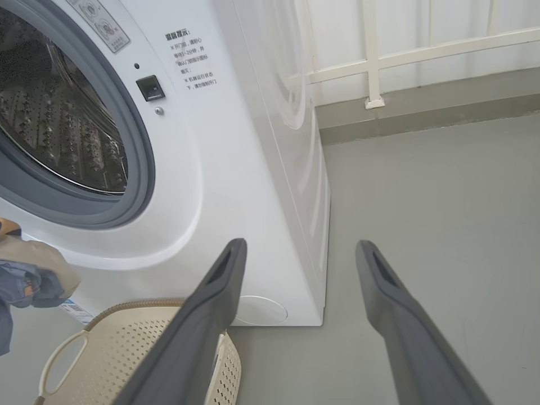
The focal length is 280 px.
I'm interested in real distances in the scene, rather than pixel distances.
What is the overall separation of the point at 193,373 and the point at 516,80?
1.297 meters

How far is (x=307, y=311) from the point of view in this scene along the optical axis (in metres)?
0.458

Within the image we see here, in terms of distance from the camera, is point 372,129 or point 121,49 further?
point 372,129

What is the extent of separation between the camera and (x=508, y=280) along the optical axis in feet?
1.502

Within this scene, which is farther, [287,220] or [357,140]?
[357,140]

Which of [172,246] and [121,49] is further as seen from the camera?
[172,246]

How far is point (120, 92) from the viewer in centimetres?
29.0

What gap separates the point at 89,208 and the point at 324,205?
0.455 m

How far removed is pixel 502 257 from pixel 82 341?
78.9 cm

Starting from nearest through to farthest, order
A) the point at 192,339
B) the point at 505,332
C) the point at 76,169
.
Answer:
the point at 192,339
the point at 505,332
the point at 76,169

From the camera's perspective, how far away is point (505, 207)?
0.582 m

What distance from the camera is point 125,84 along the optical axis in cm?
28.3

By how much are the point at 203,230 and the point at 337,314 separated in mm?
313

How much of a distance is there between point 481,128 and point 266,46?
88.5cm

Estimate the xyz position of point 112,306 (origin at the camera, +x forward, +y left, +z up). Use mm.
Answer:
(578, 315, -210)

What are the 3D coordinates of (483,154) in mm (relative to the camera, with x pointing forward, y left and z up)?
(748, -617, 139)

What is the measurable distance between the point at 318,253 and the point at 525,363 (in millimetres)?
347

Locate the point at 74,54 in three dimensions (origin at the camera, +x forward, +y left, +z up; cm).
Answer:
(26.8, 18.4, 13.9)

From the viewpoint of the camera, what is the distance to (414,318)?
0.229ft

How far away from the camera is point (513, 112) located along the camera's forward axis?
0.836 metres

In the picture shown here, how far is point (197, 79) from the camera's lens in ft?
0.813

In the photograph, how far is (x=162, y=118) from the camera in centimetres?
29.8

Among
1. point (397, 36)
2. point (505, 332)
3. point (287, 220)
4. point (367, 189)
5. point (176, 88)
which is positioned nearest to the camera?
point (176, 88)
